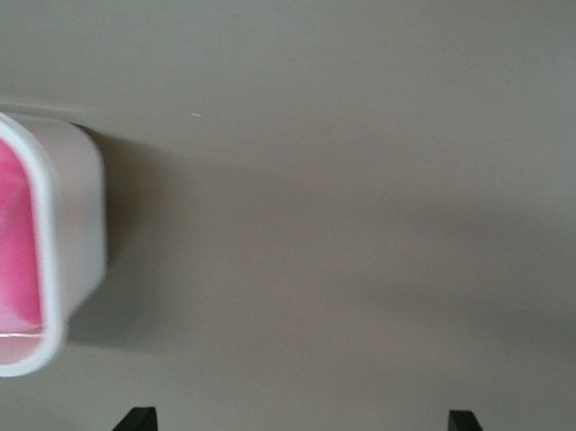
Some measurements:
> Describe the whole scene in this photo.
A white plastic container holding something bright pink sits at the left edge, partly out of view, on a plain grey-brown surface. The rest of the surface is mostly bare, with soft shadows across it. Two dark gripper tips poke in along the bottom edge.
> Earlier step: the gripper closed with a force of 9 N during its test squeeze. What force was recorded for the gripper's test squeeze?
9 N
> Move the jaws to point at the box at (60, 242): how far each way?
23.0 centimeters to the left, 3.1 centimeters up
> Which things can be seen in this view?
White container, pink item, grey-brown surface, two dark gripper tips
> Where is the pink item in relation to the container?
Inside the container
